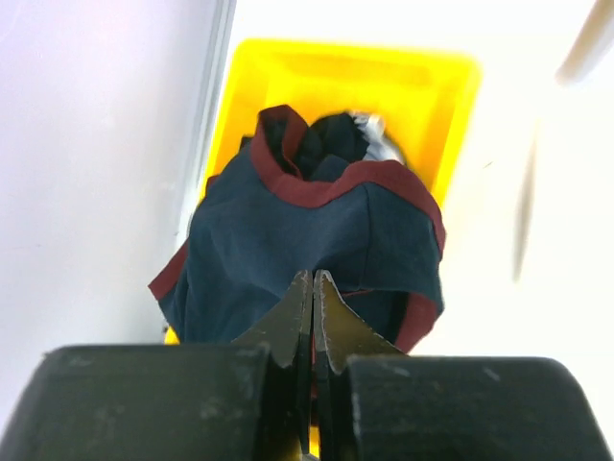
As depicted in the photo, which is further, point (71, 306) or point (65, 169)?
point (71, 306)

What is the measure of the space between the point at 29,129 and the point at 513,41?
1.545 feet

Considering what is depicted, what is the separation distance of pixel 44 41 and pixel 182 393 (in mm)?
455

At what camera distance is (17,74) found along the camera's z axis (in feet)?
1.133

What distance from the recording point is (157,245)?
21.28 inches

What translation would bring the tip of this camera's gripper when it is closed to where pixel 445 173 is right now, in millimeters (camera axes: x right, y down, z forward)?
(109, -67, 159)

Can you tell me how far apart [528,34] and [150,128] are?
1.437 ft

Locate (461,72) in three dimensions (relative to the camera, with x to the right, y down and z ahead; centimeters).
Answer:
(12.4, -13.1, 30.8)

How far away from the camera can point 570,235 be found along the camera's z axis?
320 millimetres

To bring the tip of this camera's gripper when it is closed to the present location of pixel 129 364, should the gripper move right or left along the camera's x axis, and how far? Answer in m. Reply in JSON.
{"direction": "left", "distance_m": 0.017}

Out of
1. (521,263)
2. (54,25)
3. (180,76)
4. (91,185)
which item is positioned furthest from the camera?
(180,76)

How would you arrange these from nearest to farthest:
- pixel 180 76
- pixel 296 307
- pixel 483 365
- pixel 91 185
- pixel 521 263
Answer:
pixel 483 365, pixel 296 307, pixel 521 263, pixel 91 185, pixel 180 76

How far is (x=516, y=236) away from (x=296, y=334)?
1.037ft

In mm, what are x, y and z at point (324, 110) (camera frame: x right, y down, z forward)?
(14, -134, 418)

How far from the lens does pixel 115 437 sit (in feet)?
0.097

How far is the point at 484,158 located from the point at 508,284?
4.66 inches

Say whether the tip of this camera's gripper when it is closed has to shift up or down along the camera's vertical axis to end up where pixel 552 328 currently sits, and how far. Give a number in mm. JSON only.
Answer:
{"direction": "down", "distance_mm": 66}

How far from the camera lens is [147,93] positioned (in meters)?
0.472

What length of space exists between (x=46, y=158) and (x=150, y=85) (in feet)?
0.519

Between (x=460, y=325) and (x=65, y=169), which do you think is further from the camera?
(x=65, y=169)

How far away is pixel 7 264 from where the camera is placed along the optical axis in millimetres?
372

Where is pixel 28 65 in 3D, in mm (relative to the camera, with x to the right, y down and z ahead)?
(-269, -157, 352)

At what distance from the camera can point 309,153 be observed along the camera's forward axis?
388 mm

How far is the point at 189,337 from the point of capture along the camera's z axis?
0.988 ft

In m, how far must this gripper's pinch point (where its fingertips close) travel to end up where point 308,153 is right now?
0.258

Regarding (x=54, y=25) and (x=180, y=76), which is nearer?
(x=54, y=25)

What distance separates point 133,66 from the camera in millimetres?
448
